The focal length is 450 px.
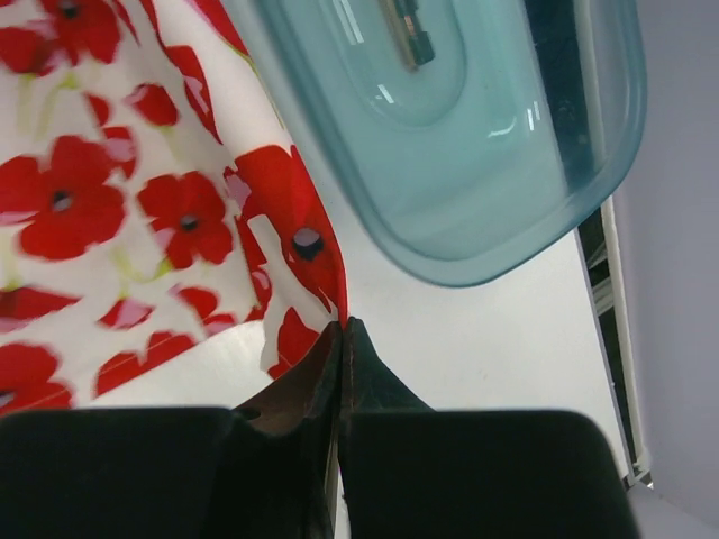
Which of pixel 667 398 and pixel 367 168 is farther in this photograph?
pixel 667 398

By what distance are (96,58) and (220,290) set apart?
0.14 metres

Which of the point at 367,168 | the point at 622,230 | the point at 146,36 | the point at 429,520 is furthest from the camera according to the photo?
the point at 622,230

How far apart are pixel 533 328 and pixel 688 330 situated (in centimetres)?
15.2

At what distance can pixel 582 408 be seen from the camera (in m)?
0.44

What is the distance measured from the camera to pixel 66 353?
0.25m

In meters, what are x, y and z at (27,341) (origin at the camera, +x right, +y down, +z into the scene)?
(-0.184, 0.038, 0.241)

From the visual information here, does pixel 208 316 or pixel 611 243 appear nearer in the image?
pixel 208 316

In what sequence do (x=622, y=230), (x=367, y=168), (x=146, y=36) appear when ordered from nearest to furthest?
1. (x=146, y=36)
2. (x=367, y=168)
3. (x=622, y=230)

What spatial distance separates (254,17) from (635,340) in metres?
0.46

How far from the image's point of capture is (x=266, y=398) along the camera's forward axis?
83mm

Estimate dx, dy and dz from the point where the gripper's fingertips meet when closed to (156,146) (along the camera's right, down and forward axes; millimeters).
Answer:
(-110, -90, 99)

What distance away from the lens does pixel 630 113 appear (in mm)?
316

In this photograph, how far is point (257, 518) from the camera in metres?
0.04

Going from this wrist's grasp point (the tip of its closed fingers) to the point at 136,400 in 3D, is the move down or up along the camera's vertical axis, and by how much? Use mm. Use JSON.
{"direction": "down", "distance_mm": 59}

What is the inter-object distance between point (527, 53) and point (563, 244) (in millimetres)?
165

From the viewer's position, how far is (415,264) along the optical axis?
9.14 inches

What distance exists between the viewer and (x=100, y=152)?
23.9 centimetres

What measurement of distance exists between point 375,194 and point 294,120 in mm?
74

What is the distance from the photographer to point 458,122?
0.33 m

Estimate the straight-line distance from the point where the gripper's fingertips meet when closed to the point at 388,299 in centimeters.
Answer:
18.7

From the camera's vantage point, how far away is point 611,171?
0.962 ft

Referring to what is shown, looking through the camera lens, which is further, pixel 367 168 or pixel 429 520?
pixel 367 168

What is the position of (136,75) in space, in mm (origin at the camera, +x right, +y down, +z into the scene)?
(-121, -106, 236)

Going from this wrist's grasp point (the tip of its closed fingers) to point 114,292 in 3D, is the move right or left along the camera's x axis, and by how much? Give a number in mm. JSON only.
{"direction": "left", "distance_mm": 137}

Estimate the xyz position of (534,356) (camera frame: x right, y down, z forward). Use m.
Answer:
(0.157, 0.076, 0.402)

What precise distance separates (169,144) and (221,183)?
3.5 cm
